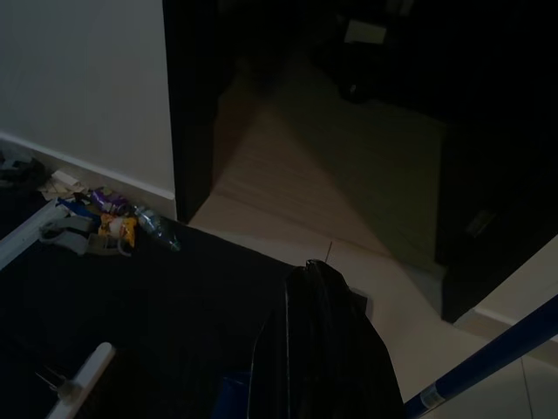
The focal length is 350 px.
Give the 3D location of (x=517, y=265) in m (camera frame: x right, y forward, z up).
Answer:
(0.365, 0.543, -0.098)

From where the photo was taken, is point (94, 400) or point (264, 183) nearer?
point (94, 400)

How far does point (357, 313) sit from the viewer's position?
0.267 feet

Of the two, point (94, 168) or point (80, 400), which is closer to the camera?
point (80, 400)

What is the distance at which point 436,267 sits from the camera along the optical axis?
0.767 m

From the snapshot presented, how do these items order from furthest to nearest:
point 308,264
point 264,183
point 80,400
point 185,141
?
1. point 264,183
2. point 185,141
3. point 80,400
4. point 308,264

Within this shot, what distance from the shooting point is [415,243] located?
795 mm

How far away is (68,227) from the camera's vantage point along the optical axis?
60.9 cm

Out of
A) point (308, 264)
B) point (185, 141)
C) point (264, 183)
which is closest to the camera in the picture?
point (308, 264)

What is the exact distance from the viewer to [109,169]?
65.9 centimetres

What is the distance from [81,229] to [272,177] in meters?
0.414

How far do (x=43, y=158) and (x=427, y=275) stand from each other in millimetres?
807

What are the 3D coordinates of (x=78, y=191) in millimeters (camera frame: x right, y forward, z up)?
(-388, 683, 21)

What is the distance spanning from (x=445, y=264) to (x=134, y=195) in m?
0.653

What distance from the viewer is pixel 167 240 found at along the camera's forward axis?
25.27 inches

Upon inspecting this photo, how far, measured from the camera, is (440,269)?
0.766m

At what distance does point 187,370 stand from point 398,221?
1.827 feet

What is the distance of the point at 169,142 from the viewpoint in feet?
1.864

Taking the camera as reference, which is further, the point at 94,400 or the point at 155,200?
the point at 155,200

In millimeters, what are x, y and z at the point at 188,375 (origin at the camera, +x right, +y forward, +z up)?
(-125, 486, -238)

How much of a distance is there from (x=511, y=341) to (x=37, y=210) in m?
0.725

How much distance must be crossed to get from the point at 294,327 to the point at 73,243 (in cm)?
62.2

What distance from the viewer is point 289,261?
0.702 meters
